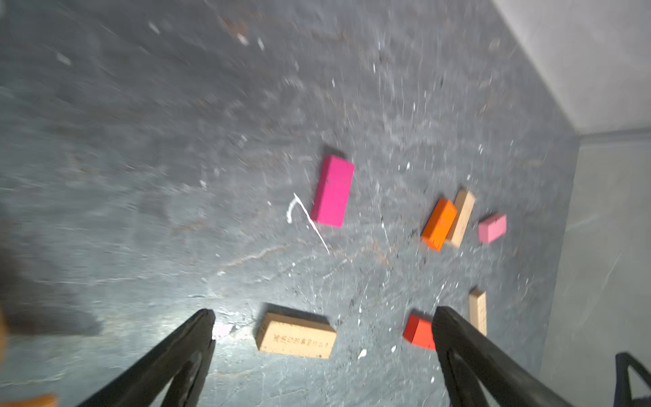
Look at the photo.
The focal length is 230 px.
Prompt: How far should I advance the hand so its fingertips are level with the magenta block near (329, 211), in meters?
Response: 0.124 meters

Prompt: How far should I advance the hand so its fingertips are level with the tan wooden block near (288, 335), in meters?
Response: 0.065 meters

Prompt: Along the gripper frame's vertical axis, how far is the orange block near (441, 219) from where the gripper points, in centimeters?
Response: 7.6 centimeters down

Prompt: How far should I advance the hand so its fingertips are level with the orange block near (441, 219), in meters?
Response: 0.194 meters

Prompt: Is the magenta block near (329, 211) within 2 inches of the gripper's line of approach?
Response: yep

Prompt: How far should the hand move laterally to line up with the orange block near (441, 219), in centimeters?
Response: 15.6 centimeters to the right

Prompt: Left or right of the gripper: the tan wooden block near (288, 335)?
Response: left

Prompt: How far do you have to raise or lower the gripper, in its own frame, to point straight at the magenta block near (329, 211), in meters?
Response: 0.022 meters down

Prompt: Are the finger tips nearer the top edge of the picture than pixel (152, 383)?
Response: yep

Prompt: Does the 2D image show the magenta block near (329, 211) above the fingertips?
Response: yep

